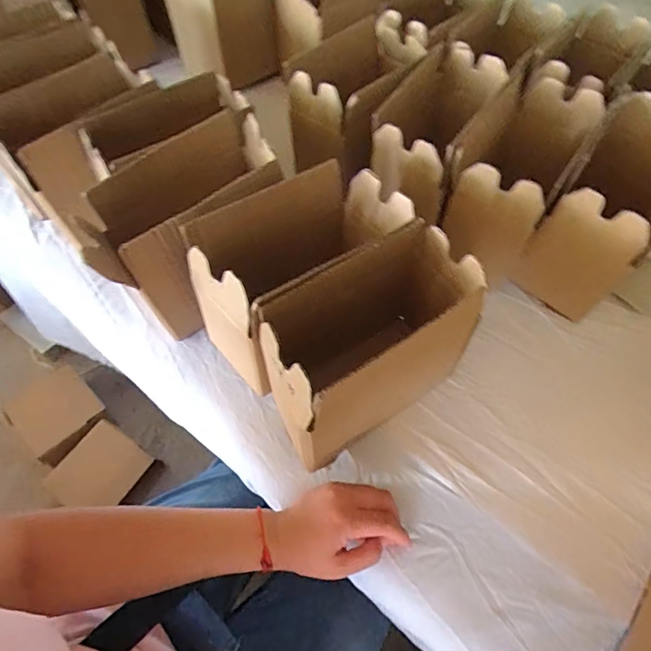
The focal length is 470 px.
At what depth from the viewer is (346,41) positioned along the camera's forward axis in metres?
0.701

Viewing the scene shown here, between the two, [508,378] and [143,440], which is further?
[143,440]

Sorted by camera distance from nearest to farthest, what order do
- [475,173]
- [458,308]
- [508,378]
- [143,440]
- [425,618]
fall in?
1. [458,308]
2. [425,618]
3. [475,173]
4. [508,378]
5. [143,440]

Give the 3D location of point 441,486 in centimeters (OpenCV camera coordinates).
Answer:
(11.6, 16.2, 47.0)

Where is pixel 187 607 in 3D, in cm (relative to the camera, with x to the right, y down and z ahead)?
(-14.0, 28.6, 47.4)

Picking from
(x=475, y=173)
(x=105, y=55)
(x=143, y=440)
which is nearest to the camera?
(x=475, y=173)

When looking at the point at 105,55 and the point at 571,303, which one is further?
the point at 105,55

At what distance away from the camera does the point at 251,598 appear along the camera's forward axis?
53.3cm

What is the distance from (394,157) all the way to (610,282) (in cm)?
27.3

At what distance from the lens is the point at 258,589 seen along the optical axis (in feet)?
1.781

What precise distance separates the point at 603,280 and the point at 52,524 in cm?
57.4

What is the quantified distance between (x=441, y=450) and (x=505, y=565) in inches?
4.59

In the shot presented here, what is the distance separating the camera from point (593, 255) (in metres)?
0.494

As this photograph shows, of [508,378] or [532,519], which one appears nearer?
[532,519]

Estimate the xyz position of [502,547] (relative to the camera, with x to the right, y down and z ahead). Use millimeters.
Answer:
(166, 208, 437)

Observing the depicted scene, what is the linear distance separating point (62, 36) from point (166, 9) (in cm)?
62.7

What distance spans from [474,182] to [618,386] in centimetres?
29.0

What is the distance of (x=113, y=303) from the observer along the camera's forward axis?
621mm

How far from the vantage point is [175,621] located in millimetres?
451

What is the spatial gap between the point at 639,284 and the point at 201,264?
0.531m

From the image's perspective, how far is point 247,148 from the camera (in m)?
0.581

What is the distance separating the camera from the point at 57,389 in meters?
1.283

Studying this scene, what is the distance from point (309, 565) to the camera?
1.382ft
